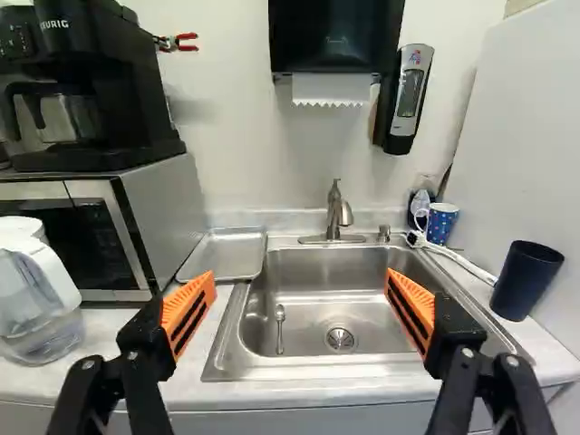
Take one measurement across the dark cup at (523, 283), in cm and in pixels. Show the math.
True size ≈ 18.2 cm
Edge pixels: (509, 320), (540, 244)
Apparent size = √((540 − 509)² + (320 − 244)²) = 82 px
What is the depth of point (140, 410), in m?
0.08
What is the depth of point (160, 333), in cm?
11.3
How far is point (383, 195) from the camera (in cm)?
87.3
